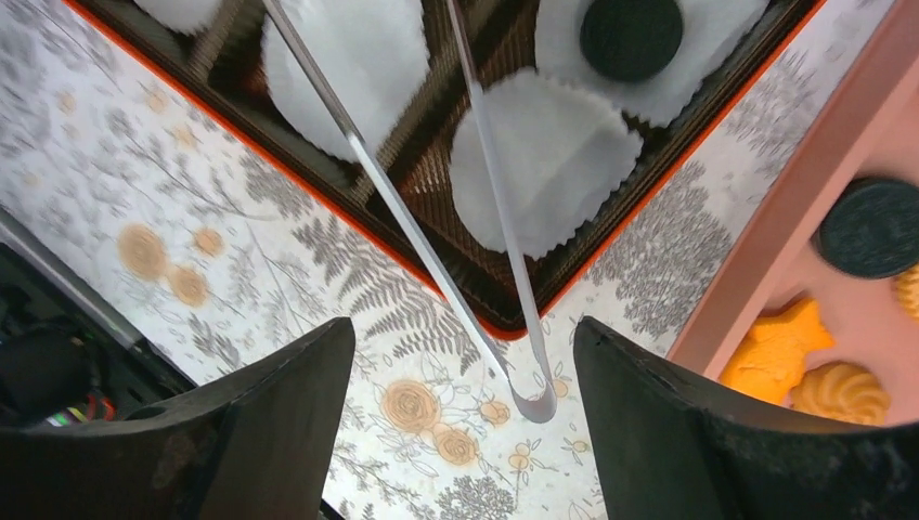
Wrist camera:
What would the camera-frame (x right, y down, z forward) coordinates of the black disc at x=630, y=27 be, in millimetres, if you shifted the origin to the gripper's fingertips?
=> (78, -129, 67)
